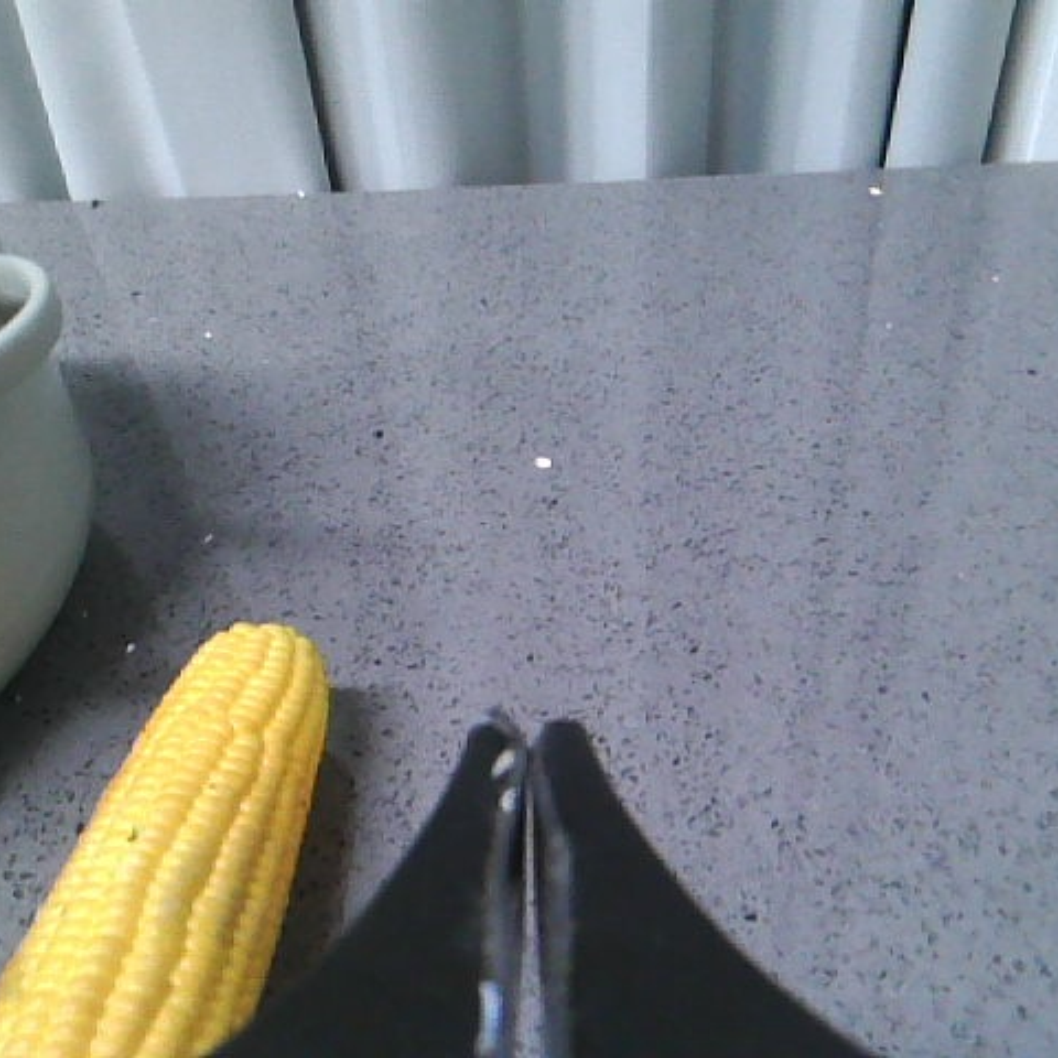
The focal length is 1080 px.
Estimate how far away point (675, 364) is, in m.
0.44
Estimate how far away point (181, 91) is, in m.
0.57
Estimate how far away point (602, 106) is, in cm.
58.0
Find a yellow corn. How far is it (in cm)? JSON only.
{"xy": [142, 959], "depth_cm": 20.3}
